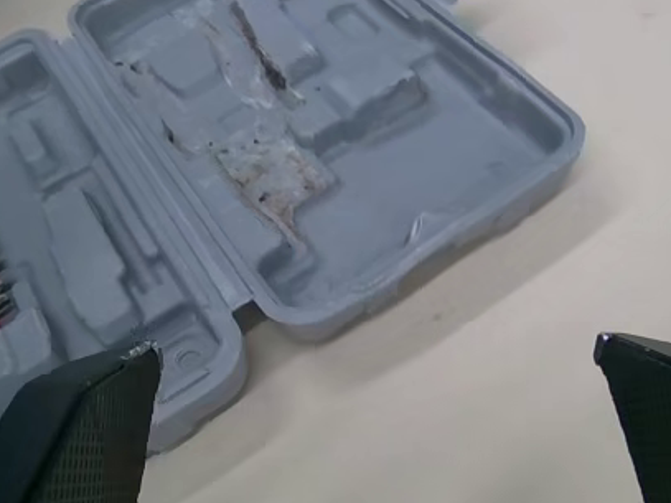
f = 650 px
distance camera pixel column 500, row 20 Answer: 27.6 cm
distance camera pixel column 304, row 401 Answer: 19.4 cm
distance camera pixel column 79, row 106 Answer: 26.2 cm
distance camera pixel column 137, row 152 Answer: 24.8 cm
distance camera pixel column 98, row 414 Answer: 7.4 cm
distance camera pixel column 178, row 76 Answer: 27.4 cm
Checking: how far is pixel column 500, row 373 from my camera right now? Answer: 18.9 cm
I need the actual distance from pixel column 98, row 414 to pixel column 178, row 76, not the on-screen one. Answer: 22.3 cm
